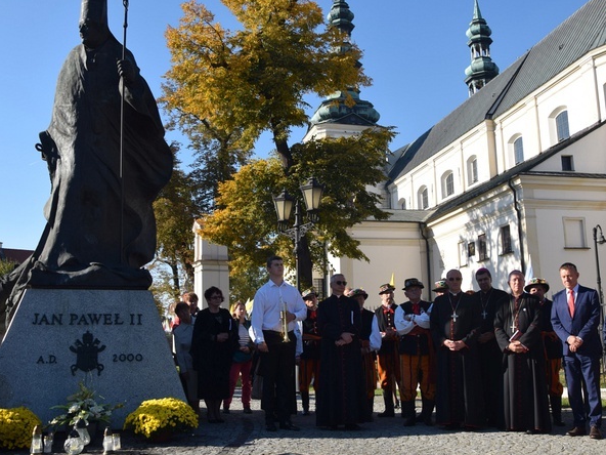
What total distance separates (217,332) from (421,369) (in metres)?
2.70

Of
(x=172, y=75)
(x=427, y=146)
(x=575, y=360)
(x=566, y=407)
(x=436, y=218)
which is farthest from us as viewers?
(x=427, y=146)

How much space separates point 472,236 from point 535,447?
27570mm

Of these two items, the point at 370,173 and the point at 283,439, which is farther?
the point at 370,173

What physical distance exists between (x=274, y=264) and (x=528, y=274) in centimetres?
1721

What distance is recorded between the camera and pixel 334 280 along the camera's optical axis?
8421 millimetres

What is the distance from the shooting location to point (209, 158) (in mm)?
32762

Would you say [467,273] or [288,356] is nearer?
[288,356]

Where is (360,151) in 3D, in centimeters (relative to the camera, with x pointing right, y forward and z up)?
(187, 2218, 247)

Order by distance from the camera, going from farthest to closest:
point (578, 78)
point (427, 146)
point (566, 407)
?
point (427, 146), point (578, 78), point (566, 407)

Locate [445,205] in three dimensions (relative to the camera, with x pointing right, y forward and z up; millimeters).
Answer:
(8155, 39079, 1258)

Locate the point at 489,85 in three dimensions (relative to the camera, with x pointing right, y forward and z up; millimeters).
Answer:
(12553, 45858, 9527)

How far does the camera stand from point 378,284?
37387 millimetres

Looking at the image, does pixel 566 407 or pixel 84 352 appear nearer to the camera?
pixel 84 352

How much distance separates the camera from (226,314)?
8.94m

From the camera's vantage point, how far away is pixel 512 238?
1162 inches

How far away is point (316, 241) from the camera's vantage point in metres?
23.2

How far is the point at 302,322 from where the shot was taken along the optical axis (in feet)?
34.7

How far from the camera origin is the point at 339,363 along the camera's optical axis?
839 centimetres

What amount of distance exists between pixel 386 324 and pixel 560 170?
22.6 m

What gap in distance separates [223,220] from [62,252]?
14.0 m

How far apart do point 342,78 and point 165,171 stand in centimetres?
1291

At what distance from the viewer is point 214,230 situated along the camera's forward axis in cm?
2142
